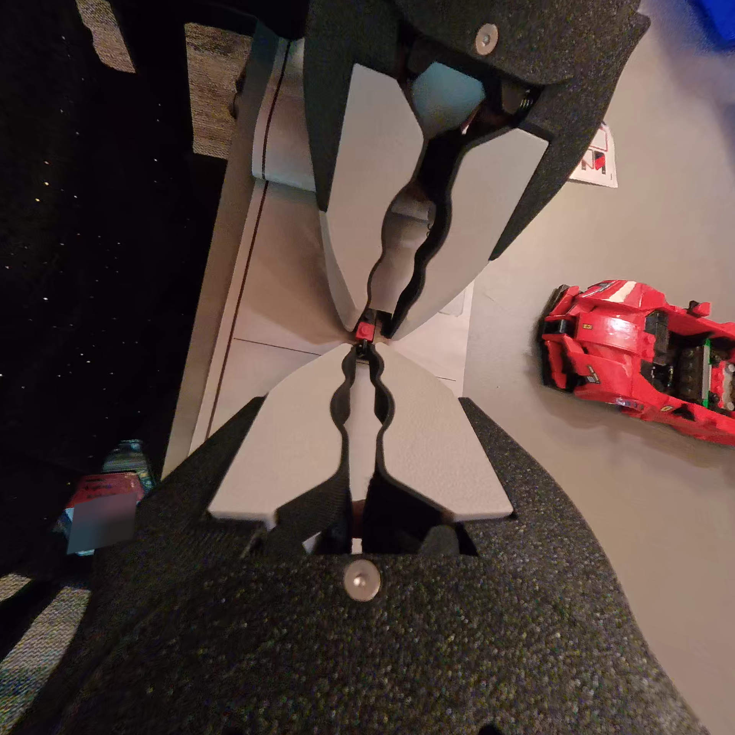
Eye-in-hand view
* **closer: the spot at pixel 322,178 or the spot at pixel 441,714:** The spot at pixel 441,714.
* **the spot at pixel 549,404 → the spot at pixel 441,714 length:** 6.7 in.
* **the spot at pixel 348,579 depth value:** 2.0 in.
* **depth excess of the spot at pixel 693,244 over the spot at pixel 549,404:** 1.7 in.
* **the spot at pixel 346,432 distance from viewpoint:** 5.9 in.
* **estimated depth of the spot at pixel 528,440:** 6.7 in.
